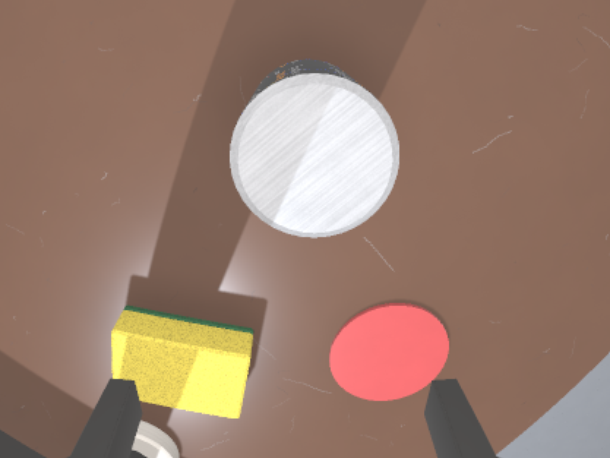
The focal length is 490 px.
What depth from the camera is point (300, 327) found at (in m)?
0.368

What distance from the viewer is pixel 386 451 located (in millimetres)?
430

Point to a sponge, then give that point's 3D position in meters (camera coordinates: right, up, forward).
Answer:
(182, 360), at (-0.088, -0.095, 0.334)

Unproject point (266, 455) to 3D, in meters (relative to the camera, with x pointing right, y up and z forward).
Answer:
(-0.035, -0.217, 0.428)

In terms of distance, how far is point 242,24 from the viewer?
28.0cm

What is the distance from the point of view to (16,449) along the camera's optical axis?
470 mm

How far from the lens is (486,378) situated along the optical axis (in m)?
0.397

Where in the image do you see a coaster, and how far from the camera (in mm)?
[388,351], 375 mm

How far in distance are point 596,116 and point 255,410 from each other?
36.5 centimetres

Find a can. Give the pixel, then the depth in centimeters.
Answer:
[313, 151], 20.2 centimeters

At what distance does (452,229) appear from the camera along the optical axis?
33.8 centimetres

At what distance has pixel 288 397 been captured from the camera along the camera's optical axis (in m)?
0.397

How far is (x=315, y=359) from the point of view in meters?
0.381

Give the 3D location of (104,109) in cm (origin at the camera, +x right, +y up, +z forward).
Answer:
(-13.3, 8.0, 29.8)
